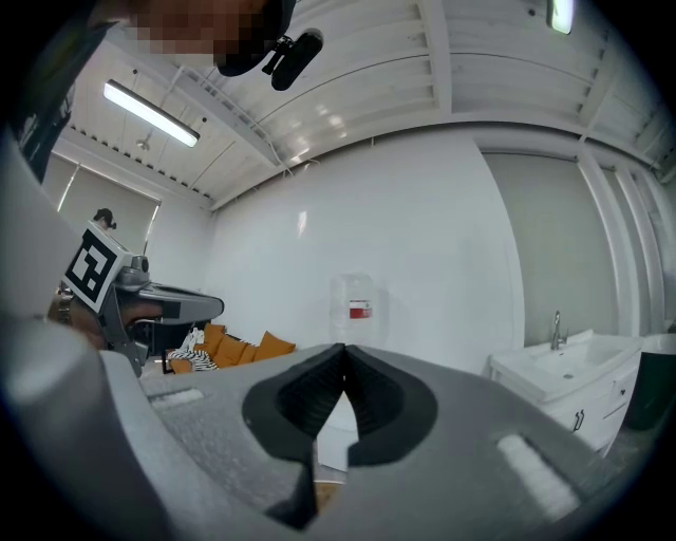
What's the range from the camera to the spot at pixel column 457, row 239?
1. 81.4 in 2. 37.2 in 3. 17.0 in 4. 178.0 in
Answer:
2
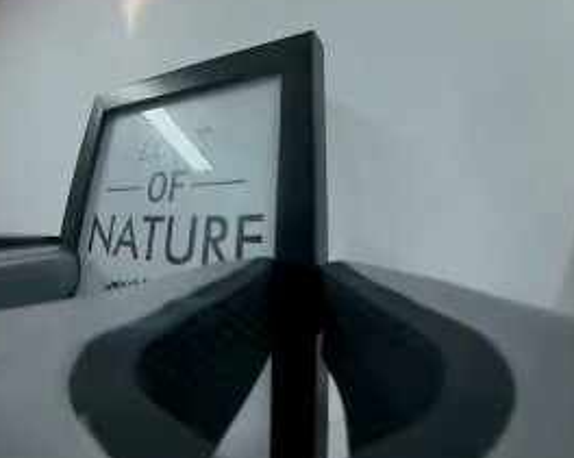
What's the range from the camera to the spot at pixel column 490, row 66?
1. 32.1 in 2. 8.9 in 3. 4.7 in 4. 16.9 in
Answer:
1
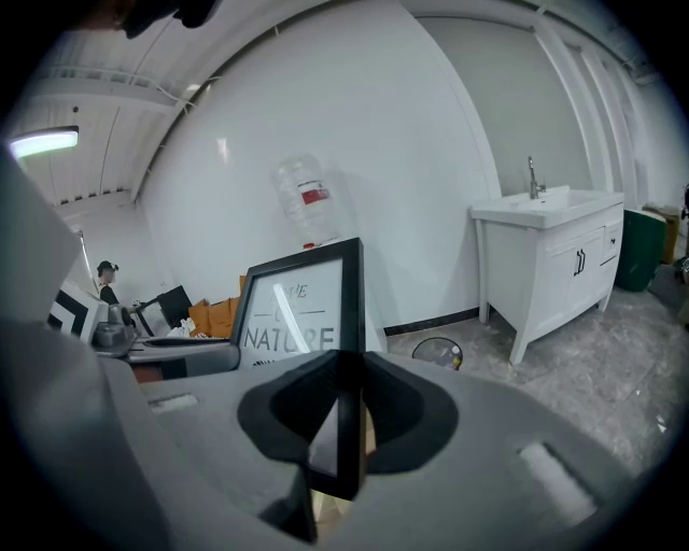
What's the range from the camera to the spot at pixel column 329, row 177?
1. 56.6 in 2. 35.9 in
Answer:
2
